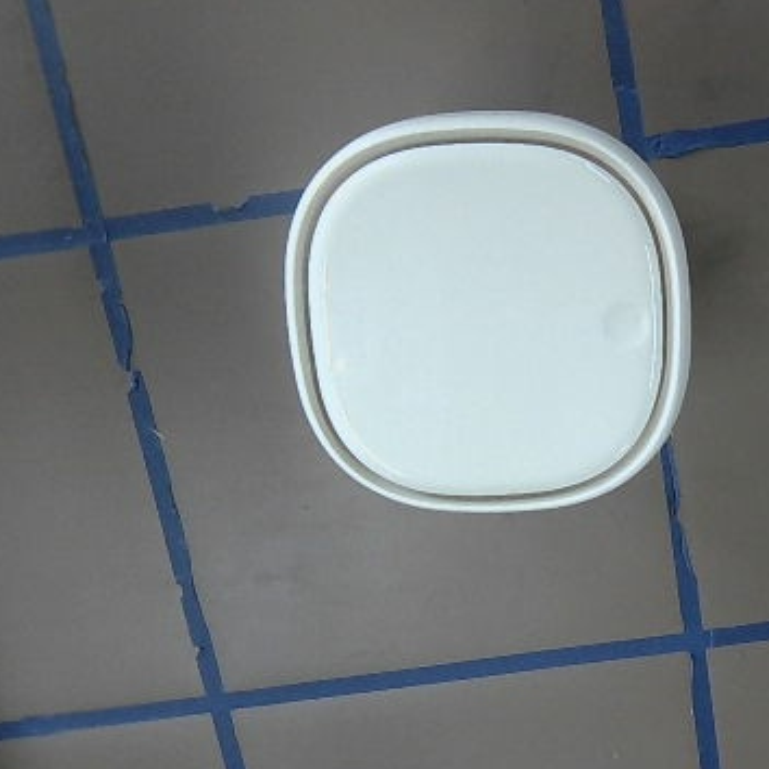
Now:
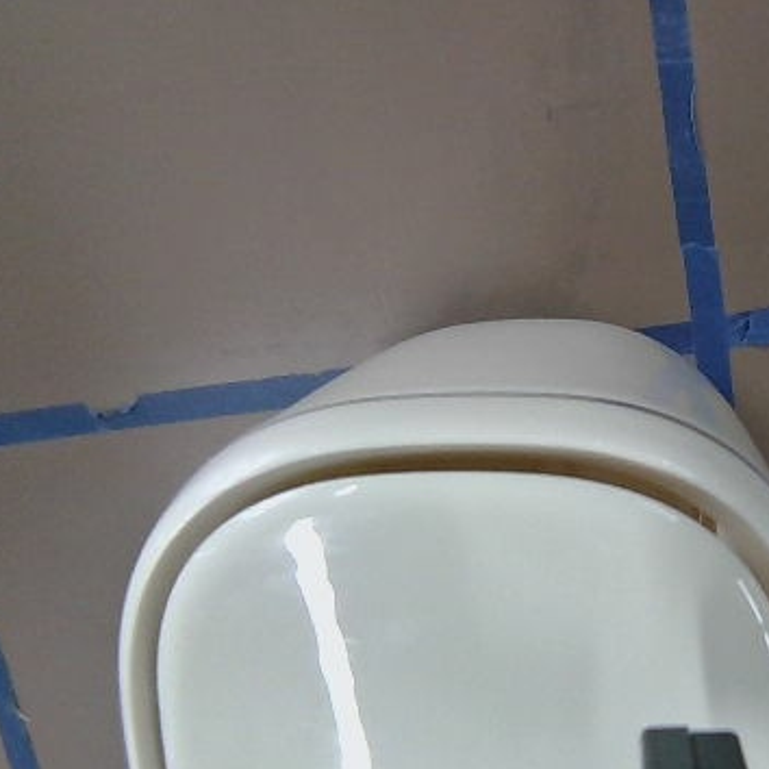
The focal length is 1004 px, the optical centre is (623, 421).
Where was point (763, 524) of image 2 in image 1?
[643, 178]
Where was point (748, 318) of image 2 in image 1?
[660, 138]
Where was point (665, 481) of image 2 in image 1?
[589, 150]
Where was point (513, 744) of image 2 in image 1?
[508, 305]
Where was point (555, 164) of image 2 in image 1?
[529, 32]
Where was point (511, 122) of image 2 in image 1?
[500, 4]
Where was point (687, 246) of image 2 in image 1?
[618, 89]
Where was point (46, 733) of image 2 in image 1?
[175, 448]
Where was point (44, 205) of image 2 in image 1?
[187, 63]
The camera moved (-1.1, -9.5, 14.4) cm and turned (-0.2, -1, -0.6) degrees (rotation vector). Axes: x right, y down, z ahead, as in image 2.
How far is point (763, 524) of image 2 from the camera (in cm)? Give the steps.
In image 1: (643, 178)
Lens distortion: small
With the camera's turn undone = (643, 178) rotated by (0.2, 1, 0.6) degrees = (663, 174)
Parallax in y = 174 − 524 = -350 px
Pixels from centre = 174 − 421 = -247 px
Depth = (focal length × move down − pixels from centre × move ahead) / parallax = (1004 × (-9.5) − (-247) × 14.4) / (-350) = (-9538 − (-3556.8)) / (-350) = -5981.2 / (-350) = 17.1 cm
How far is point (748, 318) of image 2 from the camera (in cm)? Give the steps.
In image 1: (660, 138)
Lens distortion: small
With the camera's turn undone = (660, 138) rotated by (0.2, 1, 0.6) degrees = (681, 134)
Parallax in y = 134 − 318 = -184 px
Pixels from centre = 134 − 421 = -287 px
Depth = (focal length × move down − pixels from centre × move ahead) / parallax = (1004 × (-9.5) − (-287) × 14.4) / (-184) = (-9538 − (-4132.8)) / (-184) = -5405.2 / (-184) = 29.4 cm
